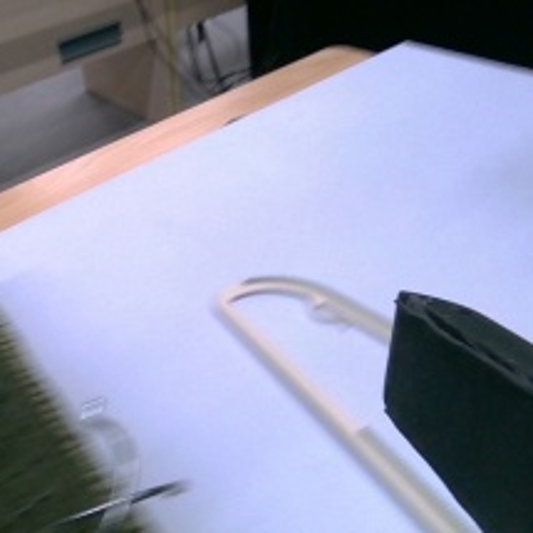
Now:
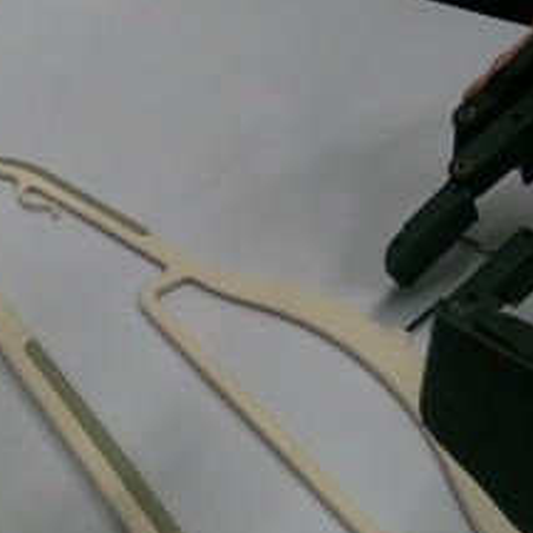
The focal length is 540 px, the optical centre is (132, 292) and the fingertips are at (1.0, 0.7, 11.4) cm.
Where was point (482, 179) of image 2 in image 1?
out of view
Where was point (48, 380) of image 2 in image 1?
[382, 461]
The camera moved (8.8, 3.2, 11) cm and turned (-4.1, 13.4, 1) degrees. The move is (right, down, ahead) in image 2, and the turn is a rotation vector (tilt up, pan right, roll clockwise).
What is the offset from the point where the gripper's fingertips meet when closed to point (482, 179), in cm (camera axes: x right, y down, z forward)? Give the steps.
Match in image 1: out of view, so can't triangulate
Depth ≈ 20.6 cm
Right of the camera ≈ 13.5 cm
Down from the camera ≈ -4.4 cm
From the fingertips = (right, down, depth) − fingertips = (13.5, -4.4, 20.6) − (1.0, 0.7, 11.4) = (12.5, -5.1, 9.2) cm
Between the fingers? no
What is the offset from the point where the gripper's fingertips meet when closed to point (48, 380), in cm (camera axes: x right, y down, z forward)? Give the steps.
Match in image 1: (382, 461)
Lens distortion: small
Without the rotation = (382, 461) rotated by (4.1, -13.4, -1) degrees = (240, 406)
Shift in x = 240 − 48 = 192 px
Pixels from centre = 240 − 132 = 108 px
Depth = (focal length × move right − pixels from centre × move ahead) ÷ shift = (540 × 8.8 − 108 × 11) ÷ 192 = (4752 − 1188) ÷ 192 = 3564 ÷ 192 = 18.6 cm
Right of the camera = (x − centre x) × depth ÷ focal length = (48 − 132) × 18.6 ÷ 540 = -2.9 cm
Down from the camera = (y − centre y) × depth ÷ focal length = (380 − 292) × 18.6 ÷ 540 = 3.0 cm
From the fingertips = (right, down, depth) − fingertips = (-2.9, 3.0, 18.6) − (1.0, 0.7, 11.4) = (-3.9, 2.3, 7.2) cm
Between the fingers? no
